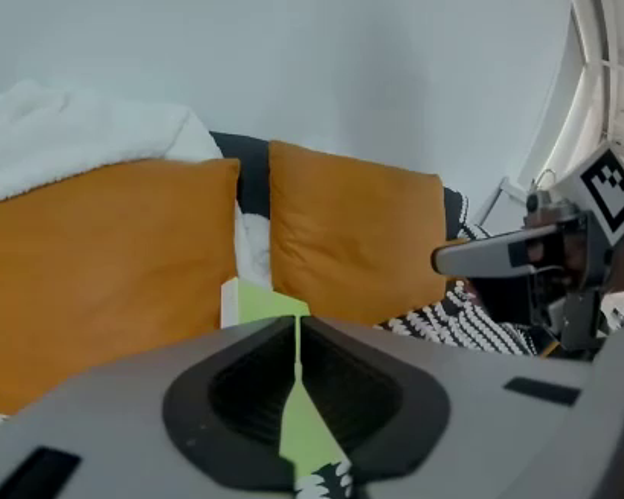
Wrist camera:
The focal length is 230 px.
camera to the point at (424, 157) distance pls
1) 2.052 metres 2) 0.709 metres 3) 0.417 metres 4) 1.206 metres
2)
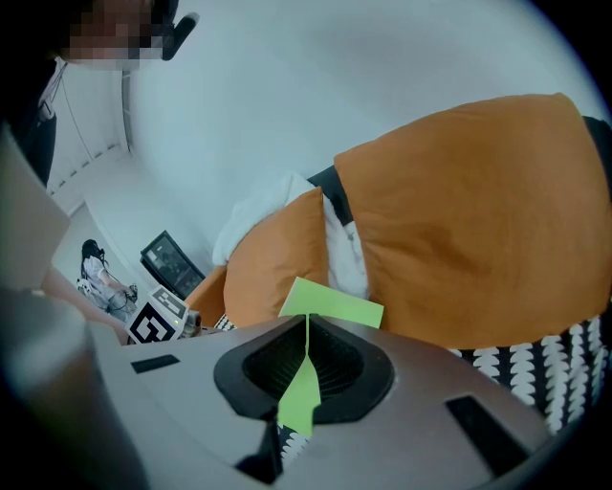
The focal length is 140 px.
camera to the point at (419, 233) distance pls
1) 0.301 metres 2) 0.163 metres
2)
